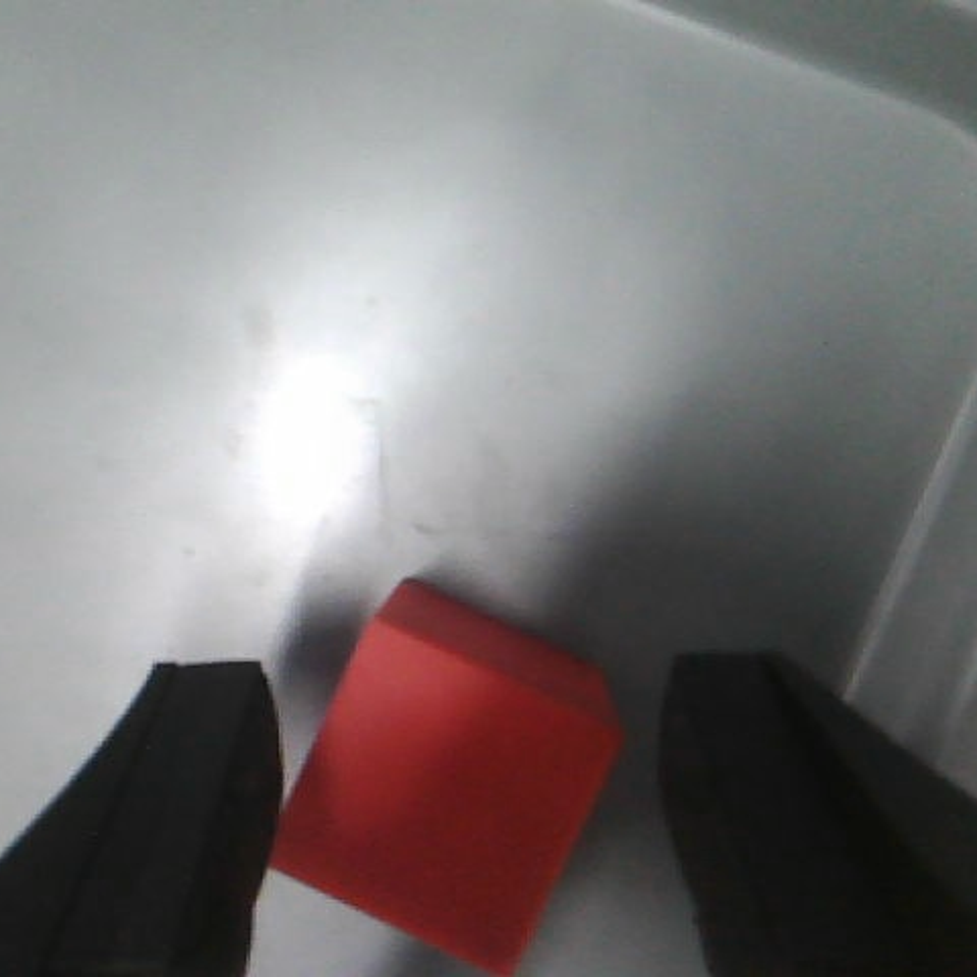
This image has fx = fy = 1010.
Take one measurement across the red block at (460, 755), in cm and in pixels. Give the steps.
Real size ≈ 4.9 cm
Opposite edges: (381, 921), (521, 629)
Size in the image = √((521 − 381)² + (921 − 629)²) = 324 px
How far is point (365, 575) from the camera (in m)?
0.170
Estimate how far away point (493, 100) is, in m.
0.167
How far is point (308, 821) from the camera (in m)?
0.130
